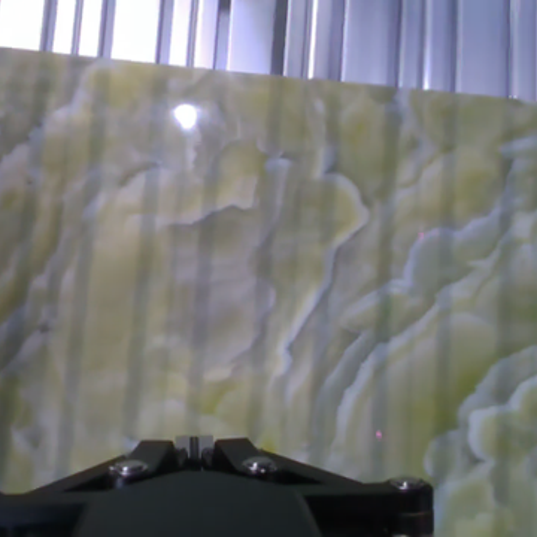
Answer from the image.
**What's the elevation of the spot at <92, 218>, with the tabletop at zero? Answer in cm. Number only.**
0.0

